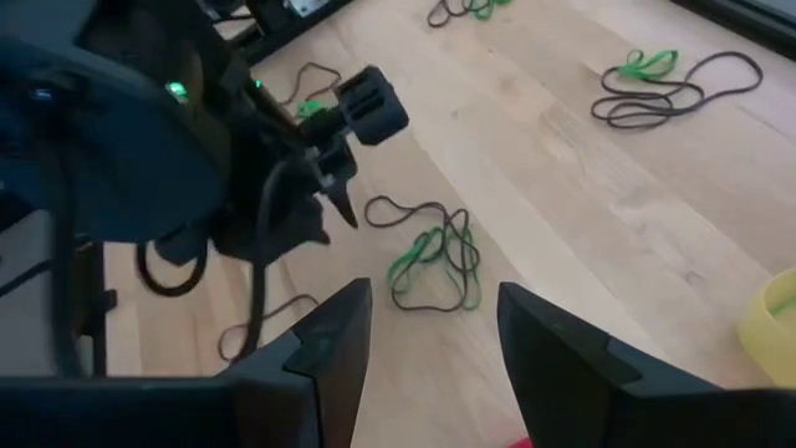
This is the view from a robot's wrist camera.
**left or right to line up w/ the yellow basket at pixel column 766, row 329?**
Right, I think.

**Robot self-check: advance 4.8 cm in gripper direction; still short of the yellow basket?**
yes

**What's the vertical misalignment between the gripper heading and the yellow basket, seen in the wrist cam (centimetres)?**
Nudge it 8.0 cm down.

